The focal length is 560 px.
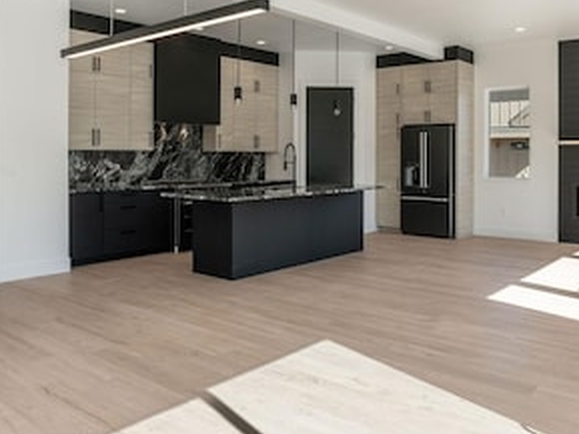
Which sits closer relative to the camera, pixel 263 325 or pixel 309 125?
pixel 263 325

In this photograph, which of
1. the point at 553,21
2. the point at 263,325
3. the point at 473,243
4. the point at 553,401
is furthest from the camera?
the point at 473,243

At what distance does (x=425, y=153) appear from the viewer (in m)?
8.46

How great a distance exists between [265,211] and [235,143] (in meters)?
2.51

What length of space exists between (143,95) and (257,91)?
2.05m

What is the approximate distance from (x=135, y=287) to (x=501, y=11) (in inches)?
203

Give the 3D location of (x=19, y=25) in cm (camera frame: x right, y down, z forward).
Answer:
(-268, -193, 546)

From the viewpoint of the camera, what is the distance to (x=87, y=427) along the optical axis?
2741 millimetres

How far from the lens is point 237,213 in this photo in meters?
5.66

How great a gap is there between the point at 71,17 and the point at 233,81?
252 centimetres

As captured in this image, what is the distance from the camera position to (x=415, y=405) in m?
2.90

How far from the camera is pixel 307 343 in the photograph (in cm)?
385

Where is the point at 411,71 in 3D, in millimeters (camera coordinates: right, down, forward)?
(1977, -2384, 8668)

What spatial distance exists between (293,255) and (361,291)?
1.31m

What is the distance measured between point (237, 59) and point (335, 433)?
256 inches

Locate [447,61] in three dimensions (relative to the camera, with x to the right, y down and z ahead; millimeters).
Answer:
(2455, -2441, 8280)

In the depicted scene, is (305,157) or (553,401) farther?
(305,157)

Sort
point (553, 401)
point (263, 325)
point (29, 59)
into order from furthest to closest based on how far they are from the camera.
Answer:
point (29, 59) > point (263, 325) > point (553, 401)

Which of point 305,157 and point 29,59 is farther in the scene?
point 305,157

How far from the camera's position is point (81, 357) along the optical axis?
143 inches

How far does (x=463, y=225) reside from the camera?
8.56 meters

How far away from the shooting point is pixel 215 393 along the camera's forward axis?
121 inches

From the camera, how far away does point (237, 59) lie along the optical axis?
26.6 ft
